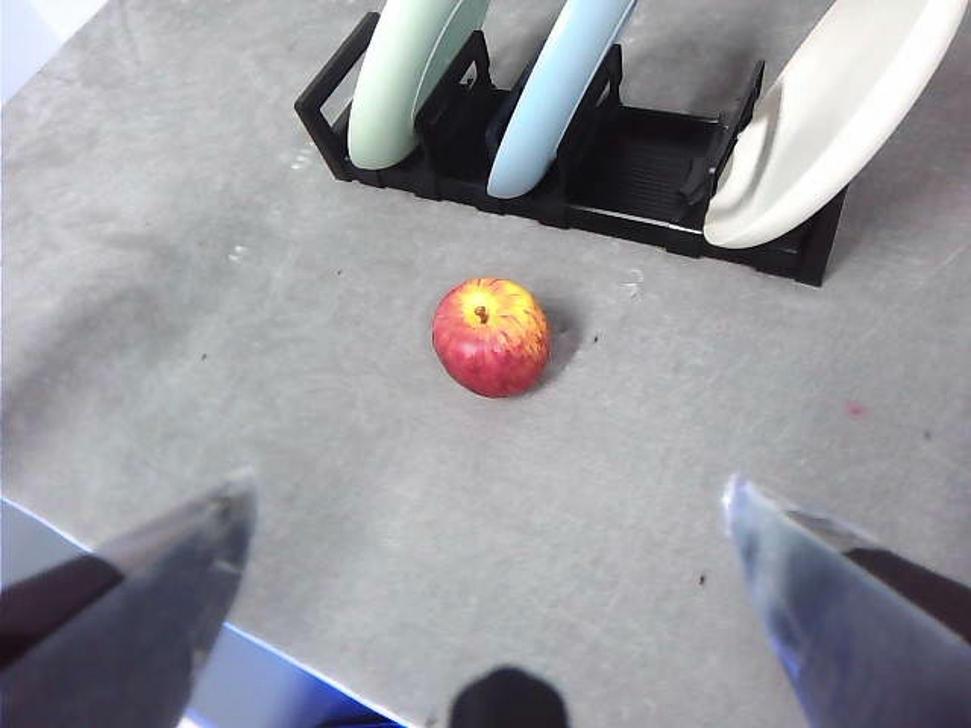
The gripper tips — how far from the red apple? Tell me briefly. Distance from the fingertips to the red apple: 27.6cm.
